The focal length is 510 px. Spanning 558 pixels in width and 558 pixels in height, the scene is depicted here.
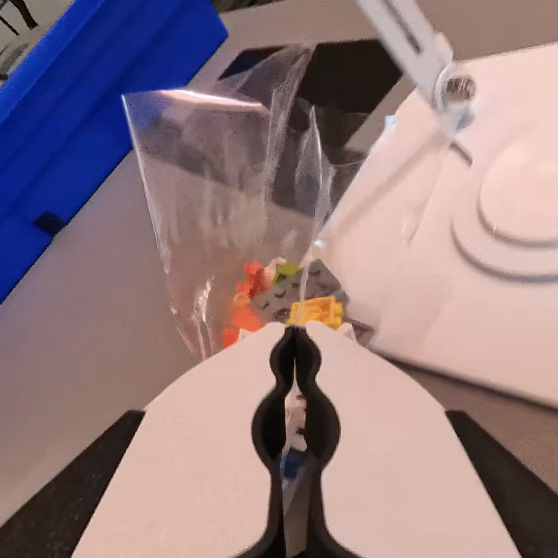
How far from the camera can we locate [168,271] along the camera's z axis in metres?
0.316

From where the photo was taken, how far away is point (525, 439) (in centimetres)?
15.0

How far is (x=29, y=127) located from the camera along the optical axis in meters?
0.514

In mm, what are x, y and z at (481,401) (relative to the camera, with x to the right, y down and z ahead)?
(69, 44, 167)

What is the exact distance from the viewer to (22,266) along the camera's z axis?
1.823ft

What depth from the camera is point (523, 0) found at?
297 mm

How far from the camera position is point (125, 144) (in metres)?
0.572

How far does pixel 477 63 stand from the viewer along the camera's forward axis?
28.0cm

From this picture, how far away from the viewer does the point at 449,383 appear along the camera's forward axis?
0.178 metres

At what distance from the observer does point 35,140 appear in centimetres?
52.3
